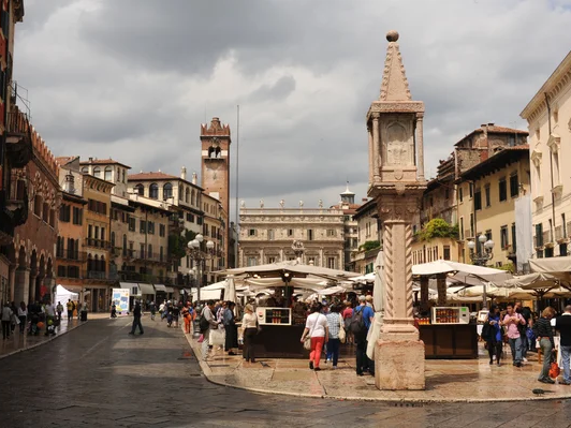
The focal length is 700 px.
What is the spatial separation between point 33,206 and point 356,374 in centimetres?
2927

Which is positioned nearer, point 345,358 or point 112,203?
point 345,358

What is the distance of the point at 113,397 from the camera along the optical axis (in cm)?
1189

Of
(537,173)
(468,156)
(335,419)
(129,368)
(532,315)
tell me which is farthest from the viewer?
(468,156)

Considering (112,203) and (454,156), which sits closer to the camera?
(454,156)

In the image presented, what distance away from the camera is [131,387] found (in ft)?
43.6

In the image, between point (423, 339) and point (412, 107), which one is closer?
point (412, 107)

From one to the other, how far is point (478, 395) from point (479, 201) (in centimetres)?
3996

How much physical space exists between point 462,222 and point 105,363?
40230mm

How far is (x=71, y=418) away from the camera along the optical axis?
9619mm

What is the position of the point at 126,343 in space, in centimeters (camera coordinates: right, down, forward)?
(-613, 499, 2688)

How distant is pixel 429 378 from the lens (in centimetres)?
1478

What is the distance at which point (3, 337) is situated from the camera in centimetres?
2794

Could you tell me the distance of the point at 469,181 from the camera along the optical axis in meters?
52.5

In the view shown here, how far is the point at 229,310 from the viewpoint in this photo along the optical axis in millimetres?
21956

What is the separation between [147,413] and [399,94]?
775cm

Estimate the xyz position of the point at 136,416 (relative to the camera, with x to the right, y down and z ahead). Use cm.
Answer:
(-210, 287, 989)

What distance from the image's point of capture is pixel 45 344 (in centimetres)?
2656

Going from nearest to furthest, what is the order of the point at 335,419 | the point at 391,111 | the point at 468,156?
the point at 335,419
the point at 391,111
the point at 468,156

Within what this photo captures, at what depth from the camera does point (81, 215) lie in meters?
67.0

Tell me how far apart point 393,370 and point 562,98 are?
88.8 feet

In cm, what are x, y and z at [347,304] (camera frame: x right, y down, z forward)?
(178, 260, 2027)

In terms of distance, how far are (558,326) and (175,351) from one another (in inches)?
533
